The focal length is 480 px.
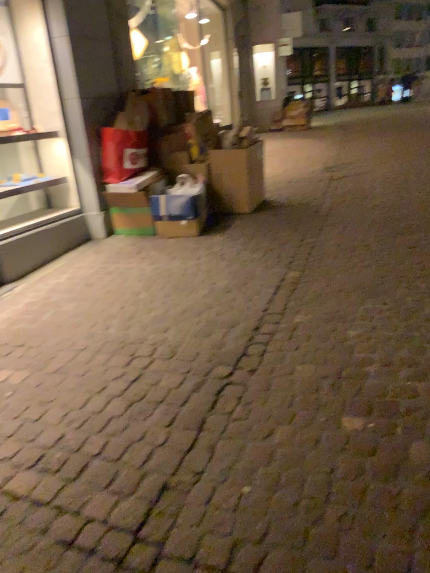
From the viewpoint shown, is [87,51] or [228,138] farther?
[228,138]

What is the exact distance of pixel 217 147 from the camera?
4746 millimetres

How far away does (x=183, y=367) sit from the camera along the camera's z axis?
2.37m

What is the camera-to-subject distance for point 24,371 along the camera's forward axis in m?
2.47

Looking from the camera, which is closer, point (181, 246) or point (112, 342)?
point (112, 342)

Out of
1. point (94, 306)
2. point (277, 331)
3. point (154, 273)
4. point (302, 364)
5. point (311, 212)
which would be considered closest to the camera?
point (302, 364)

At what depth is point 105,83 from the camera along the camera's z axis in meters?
4.66

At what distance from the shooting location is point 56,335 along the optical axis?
2789 millimetres

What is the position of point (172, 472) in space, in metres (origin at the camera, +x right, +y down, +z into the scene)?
(-0.15, 0.70, 1.75)

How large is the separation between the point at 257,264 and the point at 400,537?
2.34 metres

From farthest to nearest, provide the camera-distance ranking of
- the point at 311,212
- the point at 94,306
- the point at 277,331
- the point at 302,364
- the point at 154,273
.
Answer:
the point at 311,212 → the point at 154,273 → the point at 94,306 → the point at 277,331 → the point at 302,364

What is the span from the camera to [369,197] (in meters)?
4.57

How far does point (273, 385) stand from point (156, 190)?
2.69 metres

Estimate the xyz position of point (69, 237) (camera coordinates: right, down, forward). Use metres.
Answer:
(-1.32, -0.39, 4.35)

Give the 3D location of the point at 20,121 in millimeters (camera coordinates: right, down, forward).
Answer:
(-1749, -1438, 4312)

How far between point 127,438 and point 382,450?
38.3 inches

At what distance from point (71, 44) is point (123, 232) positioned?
5.41 ft

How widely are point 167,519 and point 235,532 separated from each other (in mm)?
239

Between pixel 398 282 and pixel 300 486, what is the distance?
1.64m

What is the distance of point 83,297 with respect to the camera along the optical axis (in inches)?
128

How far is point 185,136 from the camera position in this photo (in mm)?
4691

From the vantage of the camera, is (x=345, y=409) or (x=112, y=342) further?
(x=112, y=342)

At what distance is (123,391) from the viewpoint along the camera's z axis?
222 cm
